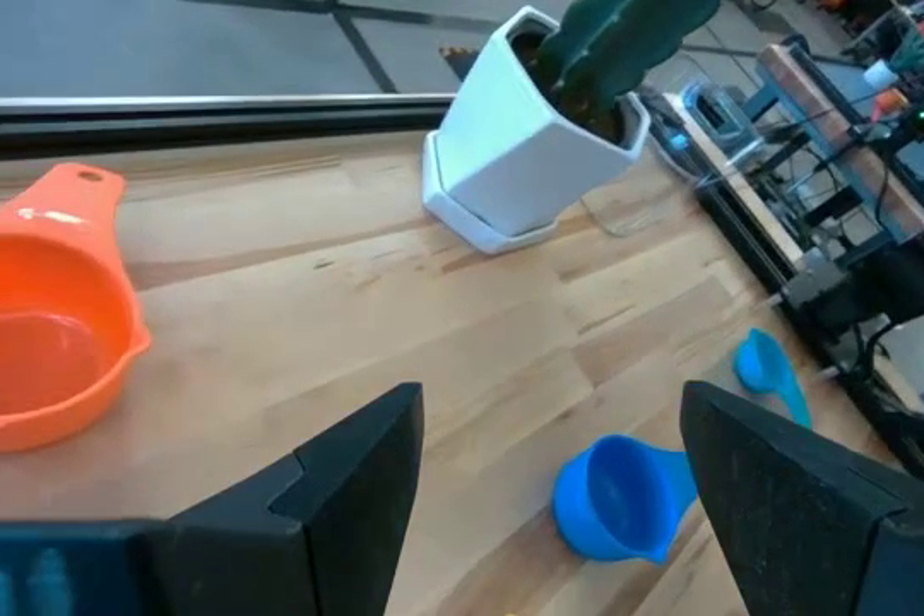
Q1. Hey, if I want the gripper to line up with the blue cup at (625,486), should it head down or up in the picture?
A1. down

Q2. Where the blue cup at (625,486) is the reference, is the orange-red cup at (53,336) right or left of it in the photo?
A2. left

Q3. If we drive the gripper forward 0.52 m, do the fingertips go past the point where they'd be even with the blue cup at (625,486)? Yes or no?
A3. yes

Q4. Which direction on screen, down or up, brings the orange-red cup at (53,336) to the blue cup at (625,486)?
A4. down

